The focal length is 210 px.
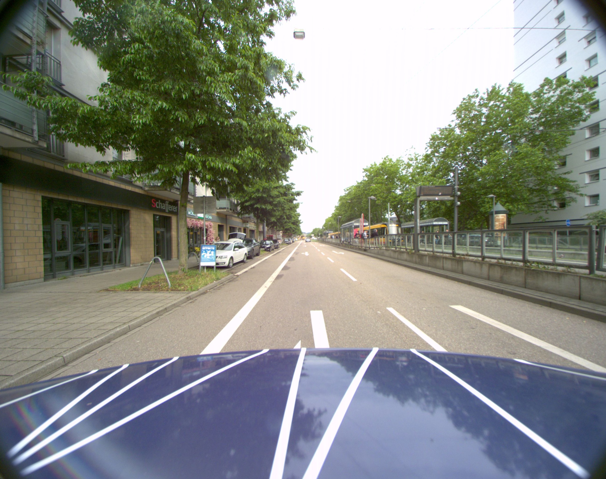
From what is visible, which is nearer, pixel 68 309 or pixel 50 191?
pixel 68 309

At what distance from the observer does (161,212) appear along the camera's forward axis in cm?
1308

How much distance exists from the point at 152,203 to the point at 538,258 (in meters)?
22.8

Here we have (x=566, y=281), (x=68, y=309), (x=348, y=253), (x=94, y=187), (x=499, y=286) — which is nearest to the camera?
(x=566, y=281)

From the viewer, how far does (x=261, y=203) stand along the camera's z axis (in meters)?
25.1

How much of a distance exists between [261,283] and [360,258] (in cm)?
955

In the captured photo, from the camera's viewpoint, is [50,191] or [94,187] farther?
[94,187]

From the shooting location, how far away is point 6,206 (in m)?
6.40

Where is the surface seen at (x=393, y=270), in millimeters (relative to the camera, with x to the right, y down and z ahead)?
(4203, 1352, 9997)

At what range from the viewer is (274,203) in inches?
818

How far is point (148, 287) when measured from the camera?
7.06 metres

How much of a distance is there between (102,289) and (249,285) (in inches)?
184

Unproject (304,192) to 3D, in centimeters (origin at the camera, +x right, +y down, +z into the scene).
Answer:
(-2, -554, 2387)

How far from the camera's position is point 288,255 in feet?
69.9

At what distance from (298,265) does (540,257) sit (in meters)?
14.3

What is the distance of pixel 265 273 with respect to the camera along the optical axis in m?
10.7

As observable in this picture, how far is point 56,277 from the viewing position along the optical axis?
8018 millimetres

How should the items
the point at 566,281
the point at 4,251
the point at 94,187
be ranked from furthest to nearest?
1. the point at 94,187
2. the point at 4,251
3. the point at 566,281

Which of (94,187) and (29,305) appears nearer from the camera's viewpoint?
(29,305)

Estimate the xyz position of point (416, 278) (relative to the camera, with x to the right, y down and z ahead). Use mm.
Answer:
(4286, 1395, 8103)

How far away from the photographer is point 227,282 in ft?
28.2

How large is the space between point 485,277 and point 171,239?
1647 cm

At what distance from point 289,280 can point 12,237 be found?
879 centimetres
